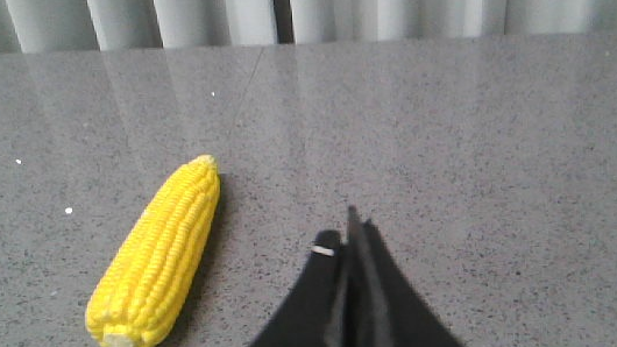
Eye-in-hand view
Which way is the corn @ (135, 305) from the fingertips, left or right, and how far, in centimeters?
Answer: left 12.0 cm
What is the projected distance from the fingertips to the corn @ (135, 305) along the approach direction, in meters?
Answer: 0.171 m
